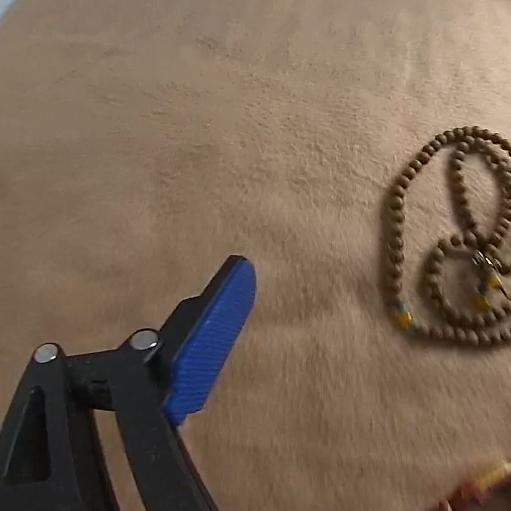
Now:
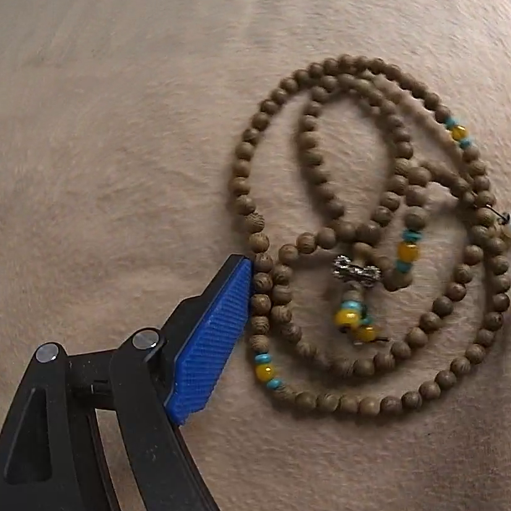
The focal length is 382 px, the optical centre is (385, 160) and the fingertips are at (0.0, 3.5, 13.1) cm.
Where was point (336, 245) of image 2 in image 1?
[474, 244]
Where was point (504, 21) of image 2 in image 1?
out of view
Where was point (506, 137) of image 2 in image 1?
out of view
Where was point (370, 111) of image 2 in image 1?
[490, 166]
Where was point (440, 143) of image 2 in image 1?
out of view
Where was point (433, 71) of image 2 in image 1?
out of view
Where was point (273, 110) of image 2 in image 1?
[432, 152]
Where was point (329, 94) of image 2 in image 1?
[469, 148]
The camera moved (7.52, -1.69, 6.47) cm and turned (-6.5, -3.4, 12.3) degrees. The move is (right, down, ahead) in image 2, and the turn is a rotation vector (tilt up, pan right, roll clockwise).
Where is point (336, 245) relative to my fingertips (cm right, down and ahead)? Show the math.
Same point in image 1: (474, 244)
Lens distortion: small
With the camera's turn undone = (474, 244) rotated by (6.5, 3.4, -12.3) degrees = (508, 178)
Disparity in x = 508 - 336 = 172 px
Pixels from centre = 508 - 385 = 123 px
Depth = (focal length * move right - pixels from centre * move ahead) / disparity = (382 * 7.52 - 123 * 6.47) / 172 = (2872.64 - 795.81) / 172 = 2076.83 / 172 = 12.1 cm
Right of the camera = (x - centre x) * depth / focal length = (336 - 385) * 12.1 / 382 = -1.6 cm
Down from the camera = (y - centre y) * depth / focal length = (245 - 160) * 12.1 / 382 = 2.7 cm
From the fingertips = (right, down, depth) - fingertips = (-1.6, 2.7, 12.1) - (0.0, 3.5, 13.1) = (-1.6, -0.8, -1.0) cm
Between the fingers? yes
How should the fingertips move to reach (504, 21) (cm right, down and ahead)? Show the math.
Same point in image 1: out of view, so can't triangulate
Depth ~ 17.6 cm
Right of the camera ~ 6.0 cm
Down from the camera ~ -6.9 cm
From the fingertips = (right, down, depth) - fingertips = (6.0, -6.9, 17.6) - (0.0, 3.5, 13.1) = (6.0, -10.4, 4.5) cm
Between the fingers? no
